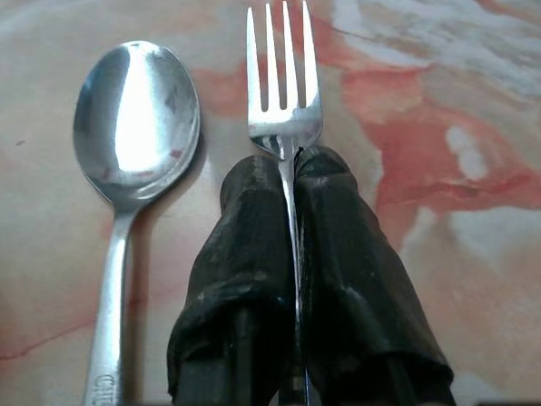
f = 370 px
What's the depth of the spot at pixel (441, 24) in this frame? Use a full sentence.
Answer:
From the viewpoint of this photo, the spot at pixel (441, 24) is 174 millimeters away.
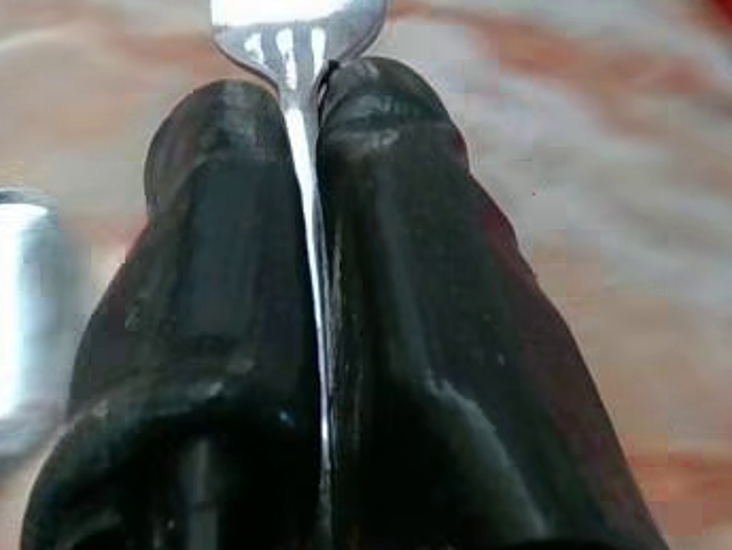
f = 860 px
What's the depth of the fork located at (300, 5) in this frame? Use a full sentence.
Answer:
From the viewpoint of this photo, the fork located at (300, 5) is 108 millimeters away.
